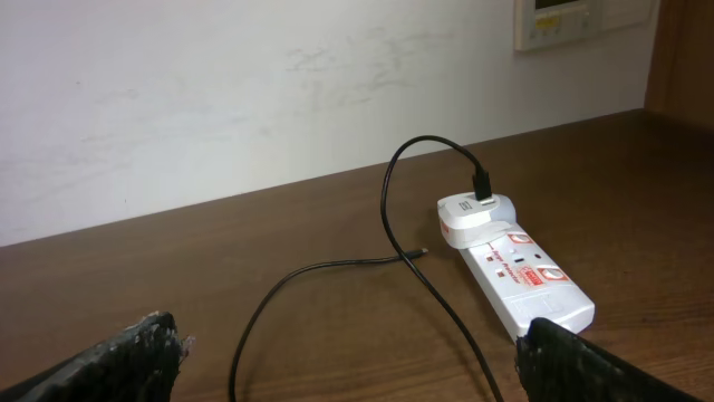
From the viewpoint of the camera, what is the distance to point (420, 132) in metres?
0.627

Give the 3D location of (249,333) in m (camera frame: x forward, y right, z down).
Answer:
(0.344, -0.100, 0.127)

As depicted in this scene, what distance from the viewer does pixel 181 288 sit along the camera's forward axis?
428mm

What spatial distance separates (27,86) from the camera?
1.710 ft

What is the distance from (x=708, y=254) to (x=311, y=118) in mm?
507

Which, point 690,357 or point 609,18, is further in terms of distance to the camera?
point 609,18

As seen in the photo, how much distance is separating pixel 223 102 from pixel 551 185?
0.491 metres

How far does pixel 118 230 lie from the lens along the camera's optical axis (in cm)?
60.2

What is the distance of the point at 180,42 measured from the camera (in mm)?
519

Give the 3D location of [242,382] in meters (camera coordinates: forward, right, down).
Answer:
(0.298, -0.092, 0.151)

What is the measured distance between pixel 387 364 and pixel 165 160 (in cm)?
49.6

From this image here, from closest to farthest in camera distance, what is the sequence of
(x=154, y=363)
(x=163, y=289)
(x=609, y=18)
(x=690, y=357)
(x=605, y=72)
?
(x=154, y=363) → (x=690, y=357) → (x=163, y=289) → (x=609, y=18) → (x=605, y=72)

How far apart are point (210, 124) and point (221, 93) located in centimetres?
5.4

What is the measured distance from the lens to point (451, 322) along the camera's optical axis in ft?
1.029

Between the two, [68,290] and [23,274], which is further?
[23,274]

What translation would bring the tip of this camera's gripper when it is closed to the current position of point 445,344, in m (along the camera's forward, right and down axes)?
(0.199, 0.075, 0.083)

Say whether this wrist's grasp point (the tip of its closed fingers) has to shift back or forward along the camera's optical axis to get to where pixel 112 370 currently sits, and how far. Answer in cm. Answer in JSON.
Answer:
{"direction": "back", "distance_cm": 2.5}

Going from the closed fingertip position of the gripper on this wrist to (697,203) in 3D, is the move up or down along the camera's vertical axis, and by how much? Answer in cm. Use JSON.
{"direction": "up", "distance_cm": 3.0}

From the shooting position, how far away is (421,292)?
1.151 ft

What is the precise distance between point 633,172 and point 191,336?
1.855 feet

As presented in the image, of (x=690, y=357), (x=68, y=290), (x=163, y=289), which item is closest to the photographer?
(x=690, y=357)

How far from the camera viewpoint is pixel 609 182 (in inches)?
18.07

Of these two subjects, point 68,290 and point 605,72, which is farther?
point 605,72

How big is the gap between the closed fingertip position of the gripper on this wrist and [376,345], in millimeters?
230

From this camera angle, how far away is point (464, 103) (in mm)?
612

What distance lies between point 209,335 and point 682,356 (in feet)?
1.258

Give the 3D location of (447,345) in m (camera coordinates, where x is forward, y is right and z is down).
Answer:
(0.294, 0.077, 0.119)
